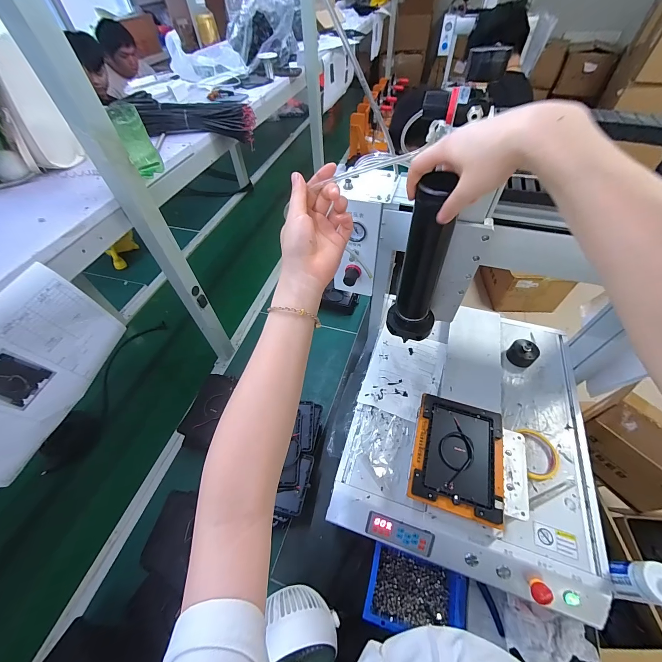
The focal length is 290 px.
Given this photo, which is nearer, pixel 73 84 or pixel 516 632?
pixel 73 84

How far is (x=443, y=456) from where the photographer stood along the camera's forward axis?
529 millimetres

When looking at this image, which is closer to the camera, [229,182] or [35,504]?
[35,504]

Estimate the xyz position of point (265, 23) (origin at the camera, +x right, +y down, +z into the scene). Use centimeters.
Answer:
(-25.7, -120.0, 113.2)

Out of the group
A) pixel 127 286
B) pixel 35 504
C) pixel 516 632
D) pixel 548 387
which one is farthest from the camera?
pixel 127 286

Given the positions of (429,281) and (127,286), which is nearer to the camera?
(429,281)

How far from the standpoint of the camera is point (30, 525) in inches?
29.24

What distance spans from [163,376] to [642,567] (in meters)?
1.194

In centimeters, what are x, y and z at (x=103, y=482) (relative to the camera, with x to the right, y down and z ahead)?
(-65.9, 43.8, 83.8)

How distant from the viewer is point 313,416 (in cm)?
71.5

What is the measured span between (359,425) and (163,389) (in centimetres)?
73.0

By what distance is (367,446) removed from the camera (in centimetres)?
59.8

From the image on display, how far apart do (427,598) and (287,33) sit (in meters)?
1.762

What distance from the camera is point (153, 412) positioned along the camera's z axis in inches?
37.77

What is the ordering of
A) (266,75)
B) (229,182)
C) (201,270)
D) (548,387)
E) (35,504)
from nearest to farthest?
(548,387) < (35,504) < (266,75) < (201,270) < (229,182)

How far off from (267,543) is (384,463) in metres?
0.375

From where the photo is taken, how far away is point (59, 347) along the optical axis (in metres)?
0.475

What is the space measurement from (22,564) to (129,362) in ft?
1.875

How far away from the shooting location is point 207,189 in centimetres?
150.2

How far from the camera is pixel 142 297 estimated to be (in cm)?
120.1

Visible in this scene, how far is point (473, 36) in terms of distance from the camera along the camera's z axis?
159.9 cm

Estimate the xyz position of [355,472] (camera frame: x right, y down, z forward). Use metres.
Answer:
(0.048, 0.279, 0.573)

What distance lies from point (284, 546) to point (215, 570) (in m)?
0.513
